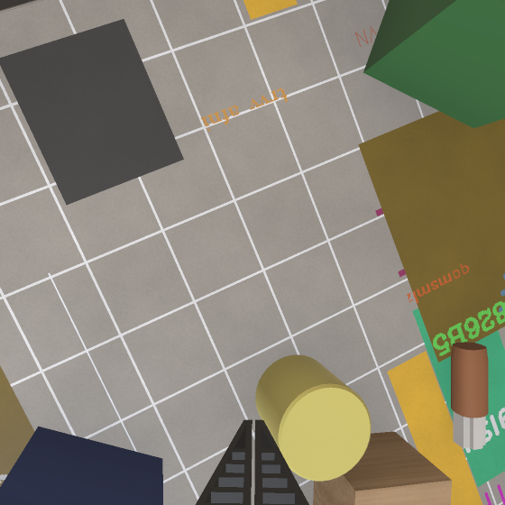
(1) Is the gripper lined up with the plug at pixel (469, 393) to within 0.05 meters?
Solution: No.
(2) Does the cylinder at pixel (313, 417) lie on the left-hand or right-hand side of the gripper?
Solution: Right.
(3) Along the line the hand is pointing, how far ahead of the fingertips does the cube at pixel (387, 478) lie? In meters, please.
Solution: 0.016 meters.
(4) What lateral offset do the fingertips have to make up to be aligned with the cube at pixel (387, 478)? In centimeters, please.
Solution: 4.9 centimeters right.
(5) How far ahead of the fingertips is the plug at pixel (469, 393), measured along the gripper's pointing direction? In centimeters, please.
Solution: 4.8 centimeters.
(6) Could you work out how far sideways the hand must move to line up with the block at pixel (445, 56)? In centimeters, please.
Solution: 6.8 centimeters right.
